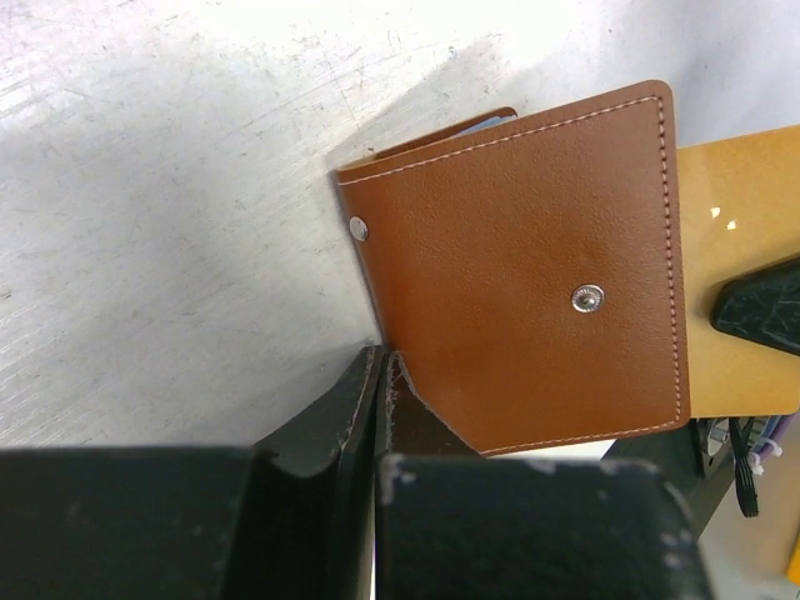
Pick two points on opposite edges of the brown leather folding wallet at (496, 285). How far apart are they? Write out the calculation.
Actual span ≈ 8.2 cm
Endpoints: (376, 308), (679, 251)
Span in pixels = sqrt((679 - 376)^2 + (308 - 251)^2) = 308 px
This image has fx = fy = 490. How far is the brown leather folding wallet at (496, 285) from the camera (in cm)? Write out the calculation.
Distance = focal length * actual span / span in pixels = 490 * 8.2 / 308 = 13.0 cm
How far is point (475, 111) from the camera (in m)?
0.158
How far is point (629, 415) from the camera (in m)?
0.144
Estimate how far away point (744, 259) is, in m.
0.126
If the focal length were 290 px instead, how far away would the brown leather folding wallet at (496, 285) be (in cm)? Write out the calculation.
Distance = focal length * actual span / span in pixels = 290 * 8.2 / 308 = 7.7 cm
